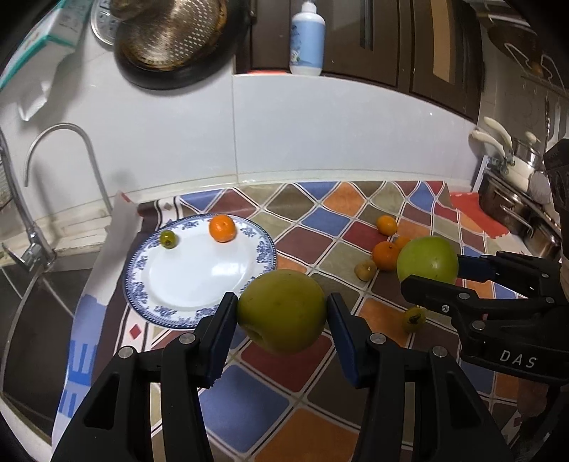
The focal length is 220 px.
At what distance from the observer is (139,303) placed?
21.5 cm

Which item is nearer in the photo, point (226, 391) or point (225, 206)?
point (226, 391)

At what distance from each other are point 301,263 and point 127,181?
1.179 feet

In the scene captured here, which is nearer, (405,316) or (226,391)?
(226,391)

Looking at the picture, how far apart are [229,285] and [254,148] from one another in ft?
0.796

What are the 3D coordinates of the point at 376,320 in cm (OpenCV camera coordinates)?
(10.7, 8.9, 22.1)

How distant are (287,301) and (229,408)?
0.135 meters

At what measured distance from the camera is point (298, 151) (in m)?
0.379

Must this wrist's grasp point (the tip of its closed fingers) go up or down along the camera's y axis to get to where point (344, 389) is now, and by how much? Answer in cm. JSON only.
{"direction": "down", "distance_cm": 10.1}

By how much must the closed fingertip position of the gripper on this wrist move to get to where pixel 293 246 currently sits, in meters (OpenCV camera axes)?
(0.017, -0.028, 0.191)

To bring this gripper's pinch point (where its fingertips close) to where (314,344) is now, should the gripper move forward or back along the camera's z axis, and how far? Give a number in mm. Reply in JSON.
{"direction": "forward", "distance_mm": 71}

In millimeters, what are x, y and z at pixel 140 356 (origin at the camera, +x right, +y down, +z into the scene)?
(-58, 47, 67)

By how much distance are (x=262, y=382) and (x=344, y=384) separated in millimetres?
75

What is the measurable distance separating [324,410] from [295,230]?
10.43 inches

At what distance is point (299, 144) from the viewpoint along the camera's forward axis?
1.219ft

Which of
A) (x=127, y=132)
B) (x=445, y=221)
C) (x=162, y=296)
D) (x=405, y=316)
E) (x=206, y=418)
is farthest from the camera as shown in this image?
(x=445, y=221)

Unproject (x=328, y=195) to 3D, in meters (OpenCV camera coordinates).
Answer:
(0.088, -0.087, 0.404)

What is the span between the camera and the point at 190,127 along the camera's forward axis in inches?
12.25

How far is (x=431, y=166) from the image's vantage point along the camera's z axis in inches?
17.57

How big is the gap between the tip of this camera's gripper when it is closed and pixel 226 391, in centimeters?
11.7

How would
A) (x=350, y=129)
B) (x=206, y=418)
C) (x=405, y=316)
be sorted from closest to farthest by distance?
(x=206, y=418) < (x=405, y=316) < (x=350, y=129)

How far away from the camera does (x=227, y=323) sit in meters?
0.096

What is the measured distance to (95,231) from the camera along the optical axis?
348 millimetres

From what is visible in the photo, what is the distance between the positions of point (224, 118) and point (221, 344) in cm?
34.7

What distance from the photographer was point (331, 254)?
0.308m

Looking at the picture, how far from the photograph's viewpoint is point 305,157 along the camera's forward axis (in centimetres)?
38.9

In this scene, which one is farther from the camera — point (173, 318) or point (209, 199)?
point (209, 199)
